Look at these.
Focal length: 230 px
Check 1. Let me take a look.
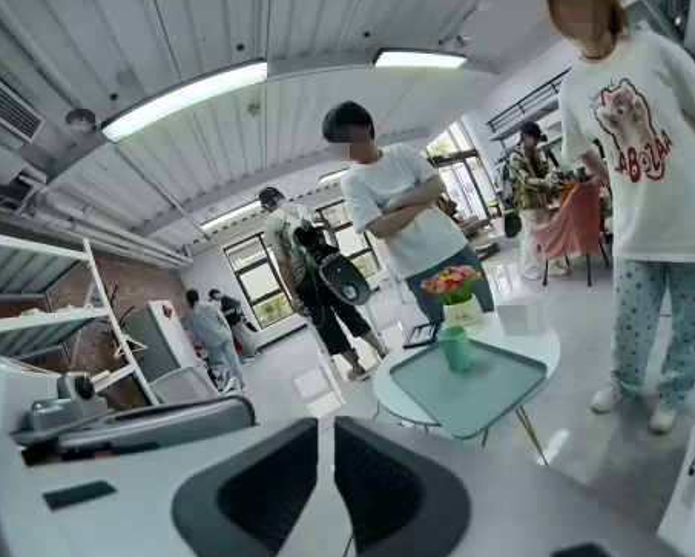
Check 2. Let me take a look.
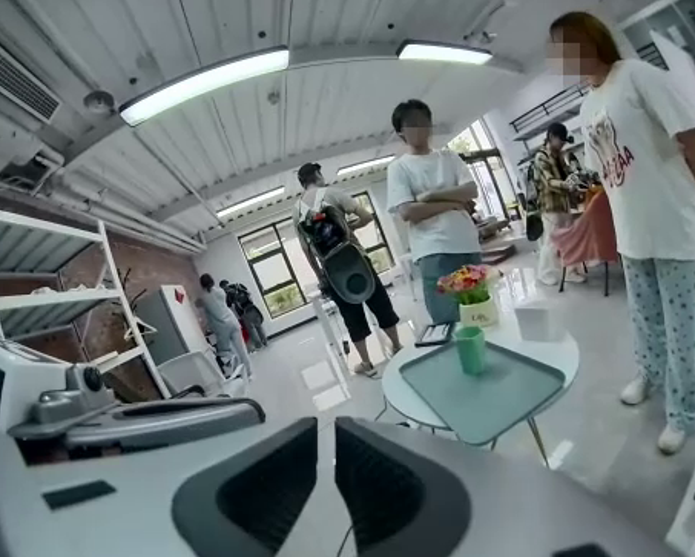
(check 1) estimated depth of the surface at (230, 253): 14 feet
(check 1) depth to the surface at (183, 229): 11 feet
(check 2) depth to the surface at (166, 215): 9 feet
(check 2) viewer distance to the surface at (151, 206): 9 feet
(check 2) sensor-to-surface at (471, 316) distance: 2 feet
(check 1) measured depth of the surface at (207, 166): 8 feet
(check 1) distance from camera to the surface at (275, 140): 9 feet
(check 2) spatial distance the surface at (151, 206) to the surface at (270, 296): 8 feet
